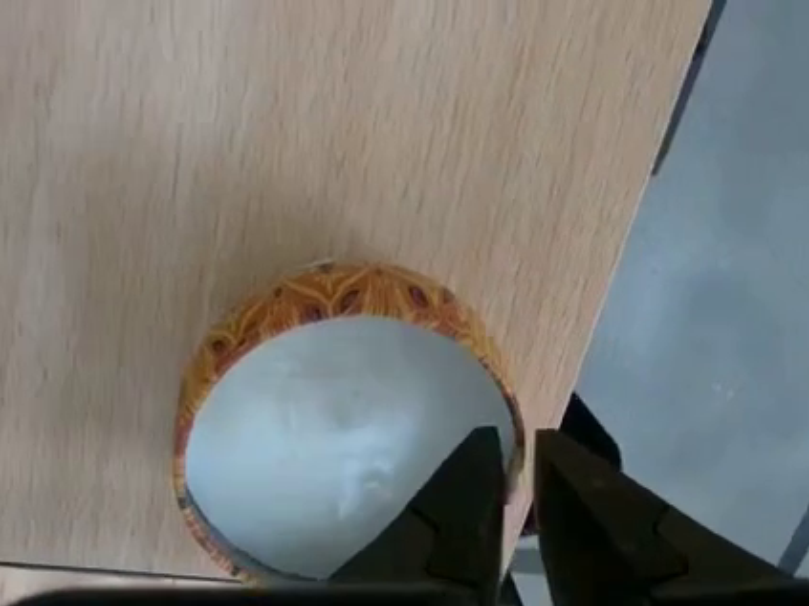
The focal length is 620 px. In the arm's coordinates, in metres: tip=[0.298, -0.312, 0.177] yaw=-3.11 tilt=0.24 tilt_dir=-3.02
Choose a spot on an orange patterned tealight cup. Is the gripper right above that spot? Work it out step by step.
Orange patterned tealight cup: at (347, 381)
Going straight down, the gripper lands at: (478, 380)
Gap right in the image ≈ -0.031 m
Gap up in the image ≈ 0.014 m
Image right, in the arm's axes = (cos(yaw), sin(yaw)) = (cos(-3.11), sin(-3.11)) = (-1.000, -0.032)
Image up, in the arm's axes = (-sin(yaw), cos(yaw)) = (0.032, -1.000)
Move = gap right × image right + gap up × image up = -0.031 × (-1.000, -0.032) + 0.014 × (0.032, -1.000) = (0.031, -0.013) m
Goal = tip + move = (0.298, -0.312) + (0.031, -0.013) = (0.329, -0.325) m
Distance to move = √(0.031² + (-0.013)²) = 0.034 m
Lined up (within 0.02 m)? 0.034 ≥ 0.02, so no
